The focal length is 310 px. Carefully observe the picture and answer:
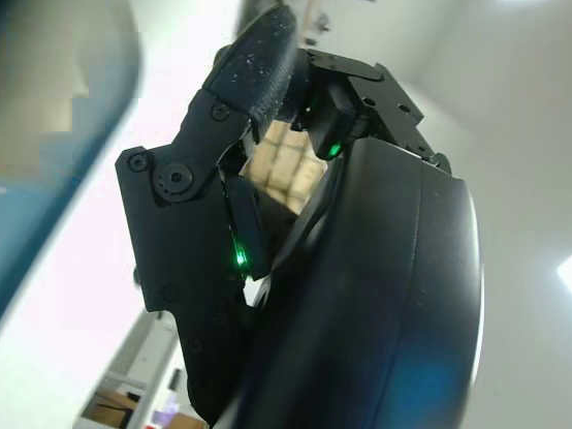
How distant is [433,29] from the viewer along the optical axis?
12.812 ft

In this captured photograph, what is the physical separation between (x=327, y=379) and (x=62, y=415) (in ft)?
1.51

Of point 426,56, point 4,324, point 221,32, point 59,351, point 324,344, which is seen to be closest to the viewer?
point 324,344

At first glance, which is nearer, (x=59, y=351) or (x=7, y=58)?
(x=7, y=58)

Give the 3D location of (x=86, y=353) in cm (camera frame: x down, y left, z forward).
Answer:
(17.2, 24.8, 36.6)

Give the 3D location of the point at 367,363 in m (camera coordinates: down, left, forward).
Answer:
(0.025, -0.014, 0.054)

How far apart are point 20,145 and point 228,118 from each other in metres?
0.15

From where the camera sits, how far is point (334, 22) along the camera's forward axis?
12.176ft

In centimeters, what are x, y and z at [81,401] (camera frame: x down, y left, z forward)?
(25.4, 27.7, 39.8)

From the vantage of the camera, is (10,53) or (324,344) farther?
(10,53)

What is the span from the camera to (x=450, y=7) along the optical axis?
150.17 inches

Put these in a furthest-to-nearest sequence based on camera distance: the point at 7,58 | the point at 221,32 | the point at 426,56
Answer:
the point at 426,56, the point at 221,32, the point at 7,58

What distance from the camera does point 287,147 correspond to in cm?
365.5

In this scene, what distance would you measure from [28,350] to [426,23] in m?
4.78

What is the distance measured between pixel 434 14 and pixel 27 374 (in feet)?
15.87

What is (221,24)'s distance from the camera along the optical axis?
1.401ft

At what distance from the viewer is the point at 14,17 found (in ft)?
0.41

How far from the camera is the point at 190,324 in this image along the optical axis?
0.225 ft

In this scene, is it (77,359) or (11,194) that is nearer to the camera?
(11,194)

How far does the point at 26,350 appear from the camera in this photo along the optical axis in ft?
0.77

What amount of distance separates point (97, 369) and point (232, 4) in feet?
1.88

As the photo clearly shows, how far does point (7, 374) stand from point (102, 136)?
0.20 metres

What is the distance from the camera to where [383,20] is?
377.7cm
